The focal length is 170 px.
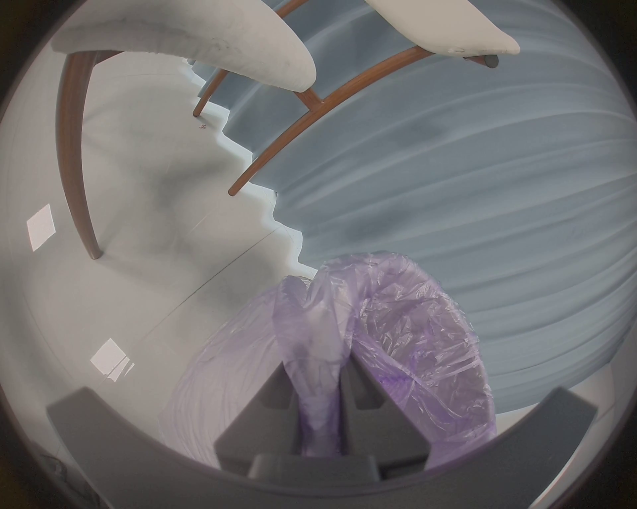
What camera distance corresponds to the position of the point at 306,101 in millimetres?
254

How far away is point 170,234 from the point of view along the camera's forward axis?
34.2 cm

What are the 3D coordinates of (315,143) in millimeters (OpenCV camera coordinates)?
(-8, -316, 437)

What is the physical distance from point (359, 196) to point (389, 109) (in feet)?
0.839

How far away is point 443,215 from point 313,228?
0.450 m

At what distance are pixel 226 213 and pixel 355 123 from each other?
0.453 m

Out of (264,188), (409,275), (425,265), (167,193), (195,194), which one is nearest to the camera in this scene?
(409,275)

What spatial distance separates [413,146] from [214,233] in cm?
56.8

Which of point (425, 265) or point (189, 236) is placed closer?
point (189, 236)

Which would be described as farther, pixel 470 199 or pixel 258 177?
pixel 258 177

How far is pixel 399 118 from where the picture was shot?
14.06 inches

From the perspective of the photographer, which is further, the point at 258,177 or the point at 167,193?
the point at 258,177

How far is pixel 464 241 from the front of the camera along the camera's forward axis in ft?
1.464

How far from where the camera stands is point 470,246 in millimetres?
445

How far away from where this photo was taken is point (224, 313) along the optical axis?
0.419 metres

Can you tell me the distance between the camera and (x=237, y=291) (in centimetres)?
46.7

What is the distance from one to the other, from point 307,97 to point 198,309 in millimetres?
523

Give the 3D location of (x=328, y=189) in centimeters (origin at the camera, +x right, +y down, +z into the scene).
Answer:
(2.9, -18.4, 46.9)

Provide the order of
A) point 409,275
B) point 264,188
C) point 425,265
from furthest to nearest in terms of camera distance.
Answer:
point 264,188, point 425,265, point 409,275

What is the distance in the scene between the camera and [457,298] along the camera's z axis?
537 mm

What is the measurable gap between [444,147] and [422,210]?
18.2cm

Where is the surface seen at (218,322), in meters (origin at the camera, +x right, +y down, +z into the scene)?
(-0.264, 0.180, 0.401)

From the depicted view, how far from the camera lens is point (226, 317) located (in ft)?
1.381
